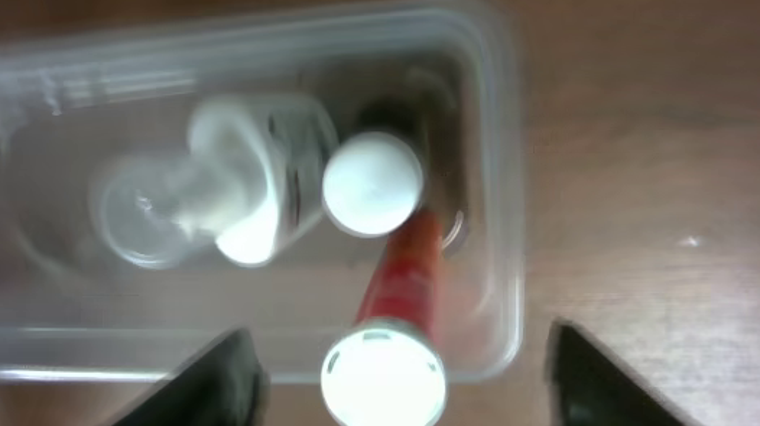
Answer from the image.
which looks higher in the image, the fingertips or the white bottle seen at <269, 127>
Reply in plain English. In the image, the white bottle seen at <269, 127> appears higher than the fingertips.
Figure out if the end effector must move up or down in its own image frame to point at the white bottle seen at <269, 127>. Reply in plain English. Up, as the camera sees it.
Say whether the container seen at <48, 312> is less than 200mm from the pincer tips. No
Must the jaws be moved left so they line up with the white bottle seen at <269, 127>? Yes
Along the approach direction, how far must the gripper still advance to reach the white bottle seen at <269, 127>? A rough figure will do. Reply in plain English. Estimated 94mm.
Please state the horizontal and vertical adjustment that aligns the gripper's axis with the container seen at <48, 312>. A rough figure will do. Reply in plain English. Shift 228mm left and 140mm down.
